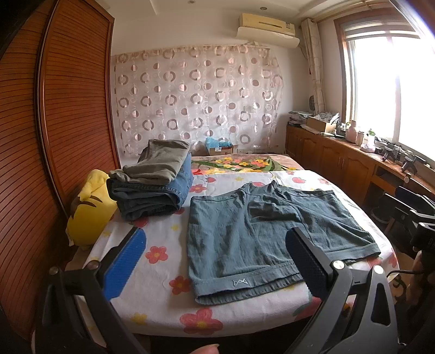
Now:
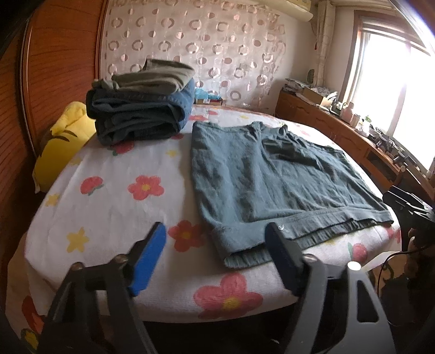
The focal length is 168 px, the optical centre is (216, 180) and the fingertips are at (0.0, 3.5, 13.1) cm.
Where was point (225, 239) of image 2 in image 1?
[196, 288]
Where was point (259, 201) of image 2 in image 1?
[231, 261]
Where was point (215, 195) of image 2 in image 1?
[199, 260]
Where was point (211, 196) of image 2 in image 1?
[196, 261]
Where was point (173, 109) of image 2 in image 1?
[170, 196]
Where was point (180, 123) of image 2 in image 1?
[179, 204]
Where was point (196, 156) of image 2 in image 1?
[190, 230]
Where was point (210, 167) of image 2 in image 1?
[198, 239]
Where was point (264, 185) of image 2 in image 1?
[238, 249]
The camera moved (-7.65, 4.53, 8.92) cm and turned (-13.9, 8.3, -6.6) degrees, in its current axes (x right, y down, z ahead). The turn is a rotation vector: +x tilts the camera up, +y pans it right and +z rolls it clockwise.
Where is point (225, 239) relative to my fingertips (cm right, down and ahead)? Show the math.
In image 1: (196, 288)
Lens distortion: too large to triangulate
Estimated depth: about 12.5 cm
Right of the camera: about 0.7 cm
Down from the camera: about 4.6 cm
From the fingertips = (right, down, depth) - fingertips = (0.7, 4.6, 12.5) - (0.0, 3.5, 13.1) = (0.7, 1.1, -0.6) cm
Between the fingers? yes
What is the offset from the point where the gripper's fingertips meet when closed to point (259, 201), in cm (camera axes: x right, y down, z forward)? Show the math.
In image 1: (231, 261)
Lens distortion: small
With the camera's turn undone = (231, 261) rotated by (13.9, -8.3, 6.6) degrees = (200, 215)
Shift in x = 200 - 259 = -59 px
Pixels from centre = 200 - 216 = -16 px
Depth = (focal length * move right - pixels from centre * move ahead) / shift = (168 * (-7.65) - (-16) * 8.92) / (-59) = (-1285.2 - (-142.72)) / (-59) = -1142.48 / (-59) = 19.4 cm
Right of the camera = (x - centre x) * depth / focal length = (259 - 216) * 19.4 / 168 = 5.0 cm
Down from the camera = (y - centre y) * depth / focal length = (201 - 180) * 19.4 / 168 = 2.4 cm
From the fingertips = (right, down, depth) - fingertips = (5.0, 2.4, 19.4) - (0.0, 3.5, 13.1) = (5.0, -1.1, 6.3) cm
Between the fingers? no
